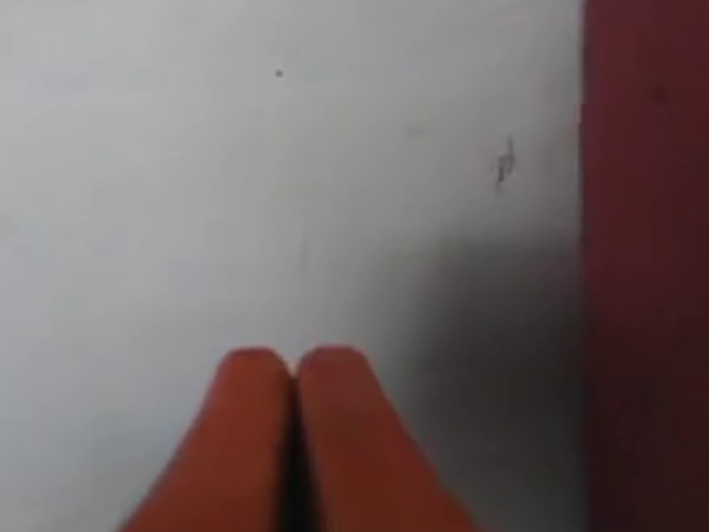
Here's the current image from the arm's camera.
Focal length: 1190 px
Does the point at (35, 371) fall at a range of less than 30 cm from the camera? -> Yes.
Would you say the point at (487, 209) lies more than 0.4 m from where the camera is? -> No.
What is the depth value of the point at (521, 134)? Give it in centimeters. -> 19.4 cm, roughly.
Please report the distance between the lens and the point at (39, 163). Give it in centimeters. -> Roughly 17.2 cm from the viewpoint.
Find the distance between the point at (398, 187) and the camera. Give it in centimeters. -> Looks like 18.8 cm.
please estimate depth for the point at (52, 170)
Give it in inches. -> About 6.8 in.
